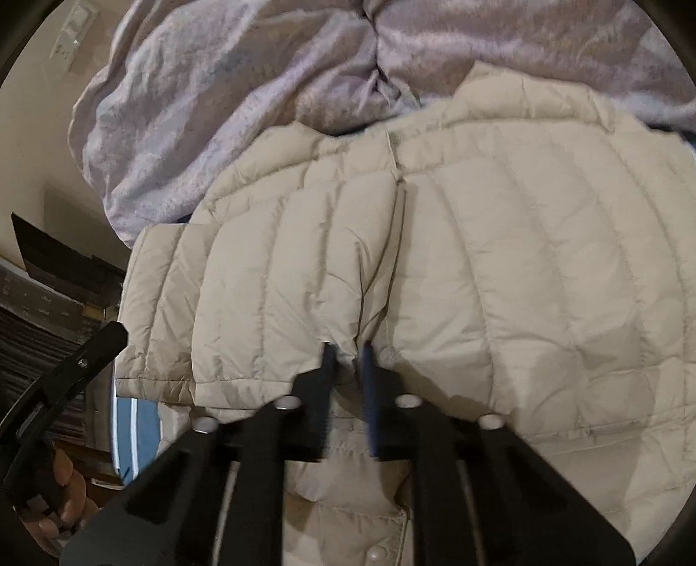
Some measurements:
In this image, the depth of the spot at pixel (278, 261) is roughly 14.9 cm.
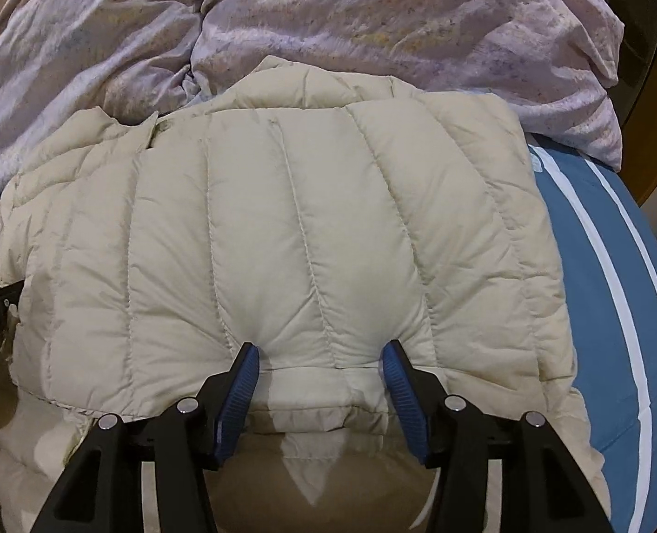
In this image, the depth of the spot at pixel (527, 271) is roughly 10.7 cm.
